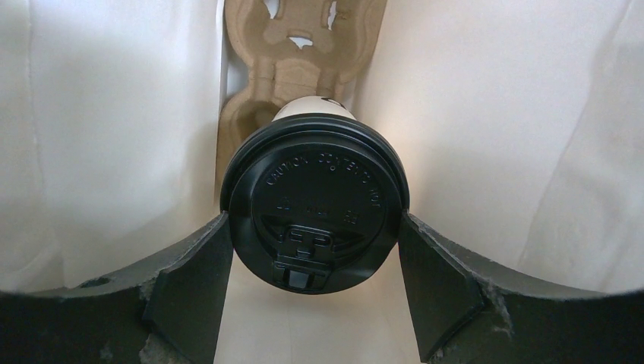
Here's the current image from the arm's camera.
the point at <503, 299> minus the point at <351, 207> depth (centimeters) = -7.9
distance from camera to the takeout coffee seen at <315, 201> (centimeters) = 14.1
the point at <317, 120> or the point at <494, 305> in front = point at <494, 305>
